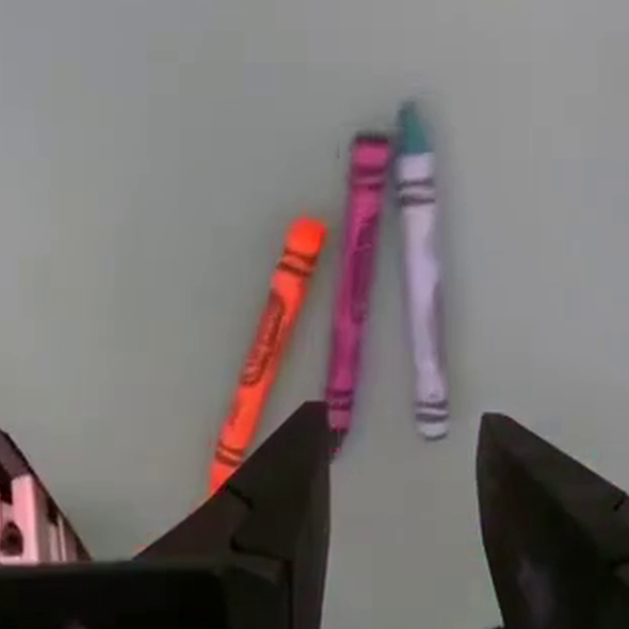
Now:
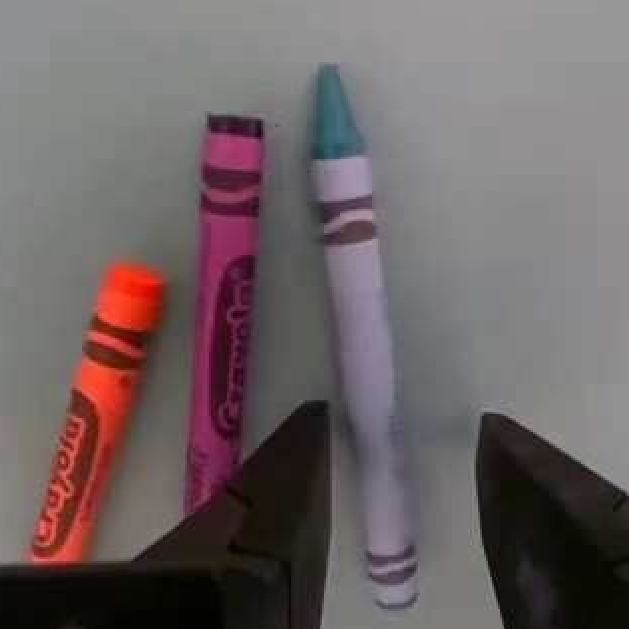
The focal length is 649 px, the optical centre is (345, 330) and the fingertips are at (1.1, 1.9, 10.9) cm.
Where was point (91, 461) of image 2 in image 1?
[278, 331]
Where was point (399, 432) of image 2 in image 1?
[438, 323]
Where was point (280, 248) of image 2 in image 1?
[388, 208]
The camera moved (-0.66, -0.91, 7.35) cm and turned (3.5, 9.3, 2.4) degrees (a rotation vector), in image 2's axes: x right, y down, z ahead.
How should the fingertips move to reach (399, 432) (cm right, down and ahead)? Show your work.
Match in image 1: (438, 323)
Lens distortion: small
Corrected for the turn = (438, 323) rotated by (-3.5, -9.3, -2.4) degrees = (333, 361)
Disparity in y = 361 - 432 = -71 px
Pixels from centre = 361 - 330 = 31 px
Depth = (focal length · move down - pixels from centre · move ahead) / disparity = (649 · (-0.91) - 31 · 7.35) / (-71) = (-590.59 - 227.85) / (-71) = -818.44 / (-71) = 11.5 cm
Right of the camera = (x - centre x) · depth / focal length = (399 - 345) · 11.5 / 649 = 1.0 cm
Down from the camera = (y - centre y) · depth / focal length = (432 - 330) · 11.5 / 649 = 1.8 cm
Offset = (right, down, depth) - fingertips = (1.0, 1.8, 11.5) - (1.1, 1.9, 10.9) = (-0.1, -0.1, 0.6) cm
Between the fingers? maybe
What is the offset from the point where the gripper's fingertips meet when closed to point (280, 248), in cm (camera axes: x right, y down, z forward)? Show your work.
Match in image 1: (388, 208)
Lens distortion: small
Corrected for the turn = (388, 208) rotated by (-3.5, -9.3, -2.4) degrees = (278, 249)
Disparity in x = 278 - 280 = -2 px, too small to triangulate
Depth ≈ 10.0 cm
Right of the camera = (x - centre x) · depth / focal length = (280 - 345) · 10.0 / 649 = -1.0 cm
Down from the camera = (y - centre y) · depth / focal length = (248 - 330) · 10.0 / 649 = -1.3 cm
Offset = (right, down, depth) - fingertips = (-1.0, -1.3, 10.0) - (1.1, 1.9, 10.9) = (-2.1, -3.2, -0.9) cm
Between the fingers? no
